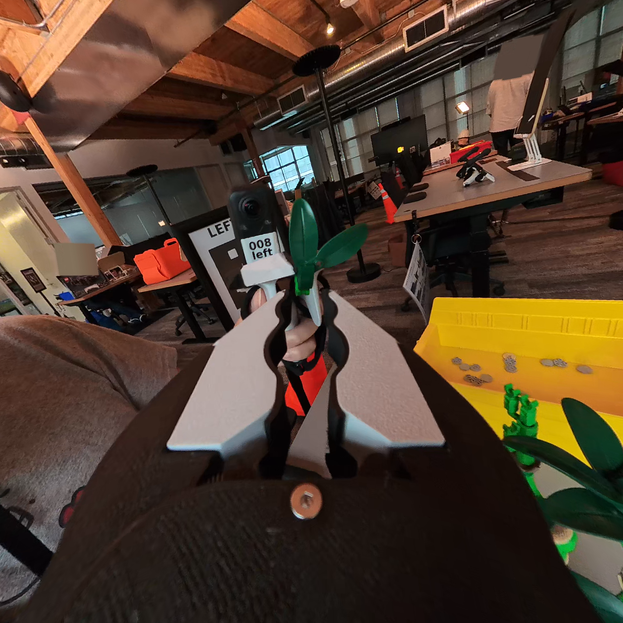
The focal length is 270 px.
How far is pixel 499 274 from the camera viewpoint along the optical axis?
214.4 cm

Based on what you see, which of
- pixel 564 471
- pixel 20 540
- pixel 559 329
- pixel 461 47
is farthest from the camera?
pixel 461 47

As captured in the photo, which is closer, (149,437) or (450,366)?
(149,437)

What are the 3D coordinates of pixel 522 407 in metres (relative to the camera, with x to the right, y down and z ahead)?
(0.098, 0.045, 0.124)

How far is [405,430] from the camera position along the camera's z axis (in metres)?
0.066

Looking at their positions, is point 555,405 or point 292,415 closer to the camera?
point 555,405

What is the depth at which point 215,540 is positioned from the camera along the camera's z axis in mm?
45

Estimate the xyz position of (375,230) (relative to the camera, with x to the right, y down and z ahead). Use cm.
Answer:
(113.3, -144.5, 481.7)

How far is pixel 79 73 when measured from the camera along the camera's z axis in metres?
2.939

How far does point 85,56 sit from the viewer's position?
2804 millimetres

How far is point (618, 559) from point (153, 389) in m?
0.496

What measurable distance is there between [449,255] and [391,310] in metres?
0.616

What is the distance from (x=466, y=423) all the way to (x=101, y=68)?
4459mm

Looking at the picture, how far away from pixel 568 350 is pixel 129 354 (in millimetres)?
626

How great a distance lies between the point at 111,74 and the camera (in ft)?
9.548

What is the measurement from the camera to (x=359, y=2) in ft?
12.929

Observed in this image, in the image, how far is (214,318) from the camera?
124.57 inches

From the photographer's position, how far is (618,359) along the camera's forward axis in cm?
37.2

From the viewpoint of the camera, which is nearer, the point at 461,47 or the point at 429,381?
the point at 429,381

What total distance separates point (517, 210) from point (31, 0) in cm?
569.9

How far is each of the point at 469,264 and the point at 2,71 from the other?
5.178m

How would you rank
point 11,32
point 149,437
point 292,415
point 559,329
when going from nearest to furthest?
point 149,437, point 559,329, point 292,415, point 11,32

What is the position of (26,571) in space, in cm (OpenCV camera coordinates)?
(-21.9, 20.0, 20.2)
